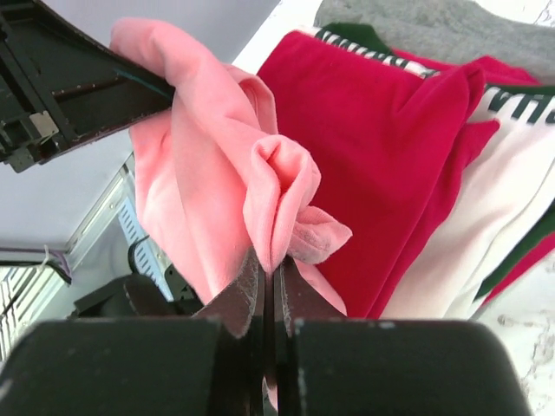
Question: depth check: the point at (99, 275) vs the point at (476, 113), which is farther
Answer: point at (99, 275)

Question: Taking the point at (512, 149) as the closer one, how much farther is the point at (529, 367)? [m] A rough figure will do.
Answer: 0.04

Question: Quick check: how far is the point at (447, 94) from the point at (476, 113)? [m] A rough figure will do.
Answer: 0.03

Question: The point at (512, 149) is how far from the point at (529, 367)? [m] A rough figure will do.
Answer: 0.16

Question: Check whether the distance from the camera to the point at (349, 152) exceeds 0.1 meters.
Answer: Yep

